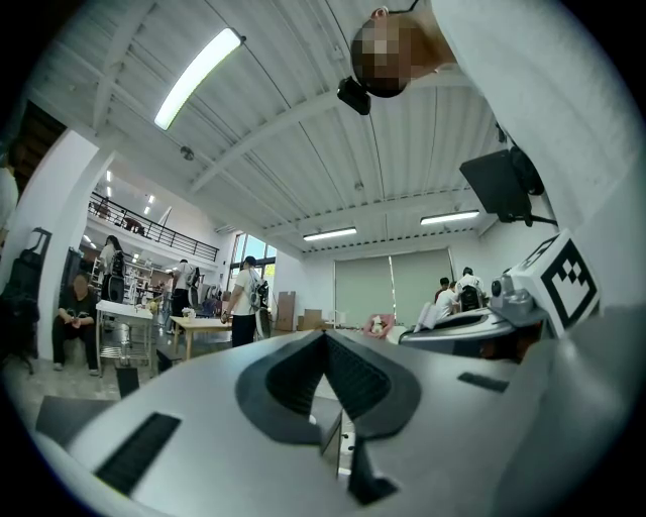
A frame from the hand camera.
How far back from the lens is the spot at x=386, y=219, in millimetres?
About 2654 millimetres.

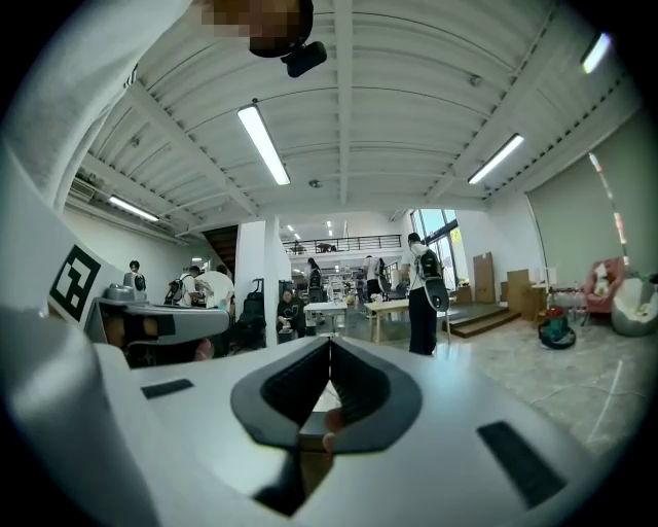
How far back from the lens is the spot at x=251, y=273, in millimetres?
About 2965 millimetres.

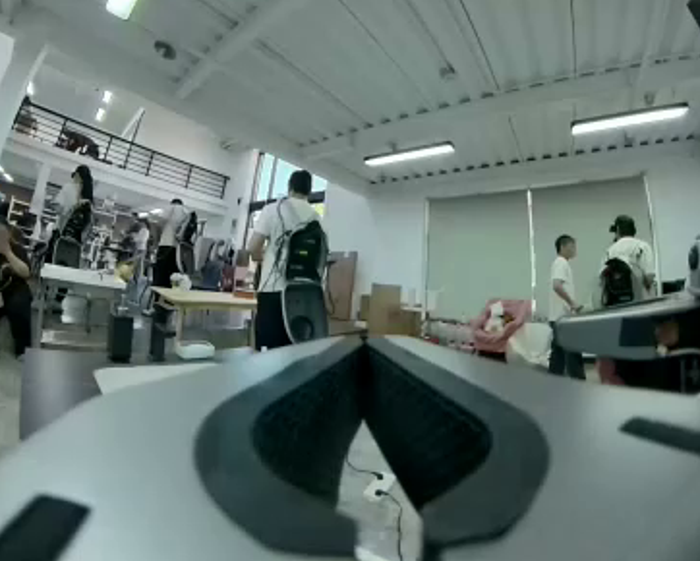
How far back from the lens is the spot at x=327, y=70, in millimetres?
About 1931 millimetres.

